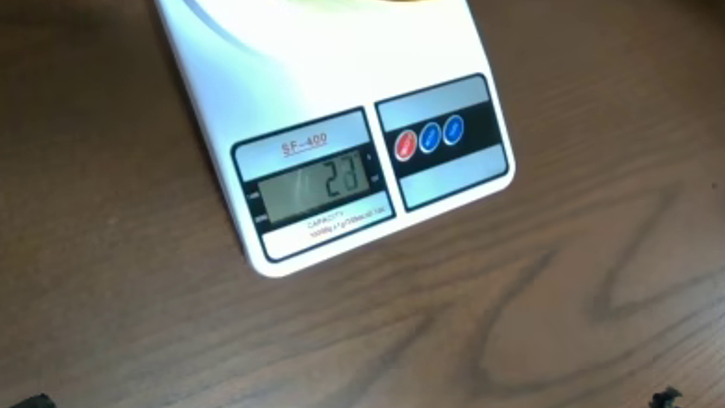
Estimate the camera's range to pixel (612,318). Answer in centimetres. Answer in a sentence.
It's roughly 35.7 cm from the lens.

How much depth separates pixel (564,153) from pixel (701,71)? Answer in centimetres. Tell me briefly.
By about 5.7 cm.

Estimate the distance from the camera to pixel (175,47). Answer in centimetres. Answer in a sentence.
It's roughly 26.1 cm from the lens.

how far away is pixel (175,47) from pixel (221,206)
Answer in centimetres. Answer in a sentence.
It's about 7.2 cm.

